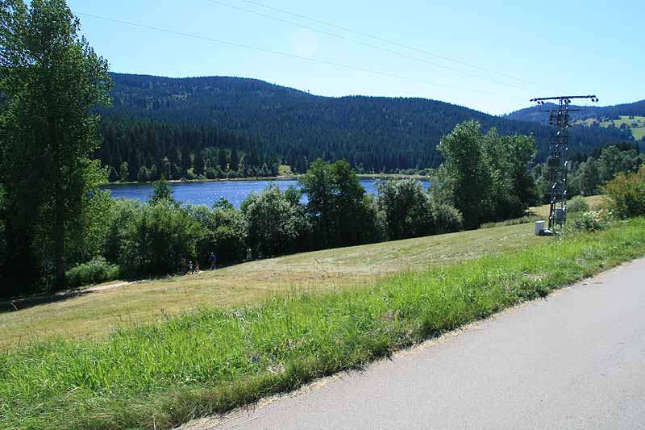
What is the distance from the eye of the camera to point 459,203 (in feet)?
194

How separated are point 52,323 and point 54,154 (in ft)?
41.0

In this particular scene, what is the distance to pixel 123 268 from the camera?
33156mm

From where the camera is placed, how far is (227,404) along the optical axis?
3.74 meters

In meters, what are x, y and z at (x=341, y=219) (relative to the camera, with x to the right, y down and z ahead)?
(2.18, 0.56, 49.12)

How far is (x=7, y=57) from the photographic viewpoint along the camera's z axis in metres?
22.6

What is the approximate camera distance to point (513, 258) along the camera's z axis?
9.66 m

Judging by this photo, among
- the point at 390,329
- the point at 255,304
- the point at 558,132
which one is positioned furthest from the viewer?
the point at 558,132

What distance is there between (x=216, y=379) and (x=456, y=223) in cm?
5264

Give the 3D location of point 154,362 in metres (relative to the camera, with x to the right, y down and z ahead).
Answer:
(-1.67, 1.46, 4.24)

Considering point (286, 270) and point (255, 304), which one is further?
point (286, 270)

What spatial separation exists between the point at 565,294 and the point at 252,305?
5.44m

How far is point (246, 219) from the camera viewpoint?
44.2 metres

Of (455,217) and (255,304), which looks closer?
(255,304)

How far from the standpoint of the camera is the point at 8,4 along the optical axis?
74.2ft

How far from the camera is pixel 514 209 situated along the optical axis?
67688 mm

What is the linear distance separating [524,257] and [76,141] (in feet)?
78.5

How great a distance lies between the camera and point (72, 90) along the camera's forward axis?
23875 mm

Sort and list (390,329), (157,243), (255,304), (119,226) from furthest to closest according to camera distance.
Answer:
(119,226) > (157,243) > (255,304) > (390,329)

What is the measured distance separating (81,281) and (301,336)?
30.3m

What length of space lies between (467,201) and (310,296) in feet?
182

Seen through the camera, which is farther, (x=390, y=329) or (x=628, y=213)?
(x=628, y=213)

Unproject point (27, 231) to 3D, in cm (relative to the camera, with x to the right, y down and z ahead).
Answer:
(-1760, 101, 2547)
